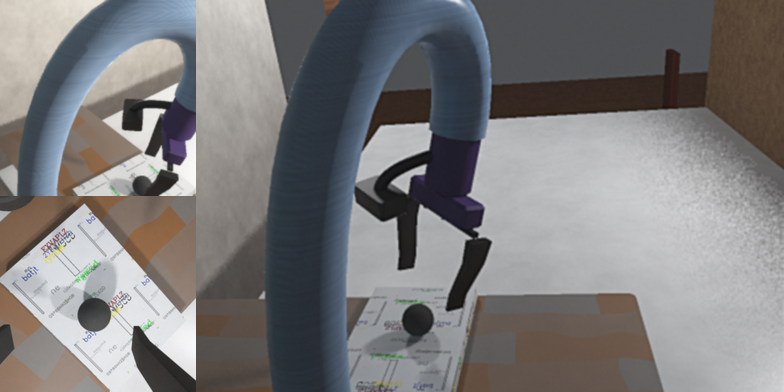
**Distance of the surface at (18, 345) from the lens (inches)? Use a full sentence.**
From the lens, the surface at (18, 345) is about 7.6in away.

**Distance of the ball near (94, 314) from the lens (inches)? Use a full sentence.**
From the lens, the ball near (94, 314) is about 5.7in away.

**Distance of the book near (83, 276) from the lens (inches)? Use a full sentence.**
From the lens, the book near (83, 276) is about 7.2in away.

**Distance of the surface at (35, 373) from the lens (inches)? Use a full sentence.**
From the lens, the surface at (35, 373) is about 7.7in away.

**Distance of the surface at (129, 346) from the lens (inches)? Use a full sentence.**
From the lens, the surface at (129, 346) is about 7.5in away.

